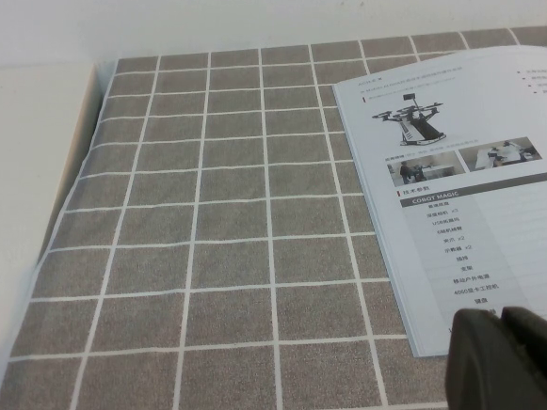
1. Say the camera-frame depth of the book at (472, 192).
about 14.5 in
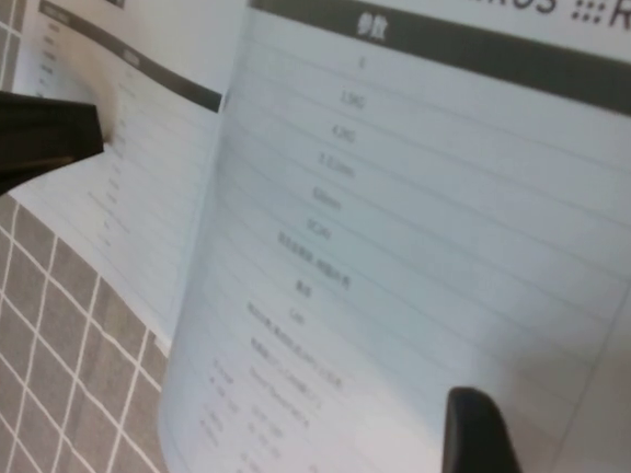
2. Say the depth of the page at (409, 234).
about 6.2 in
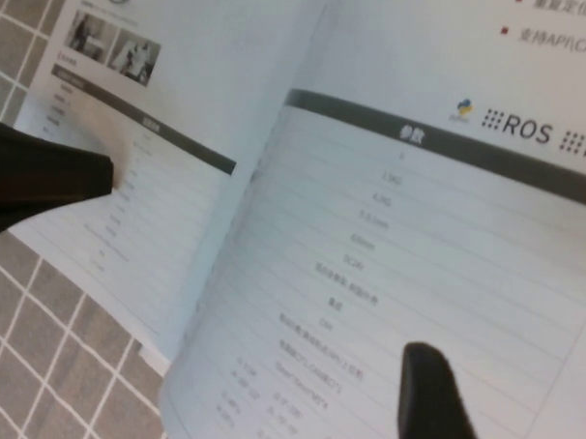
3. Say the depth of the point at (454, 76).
about 9.2 in
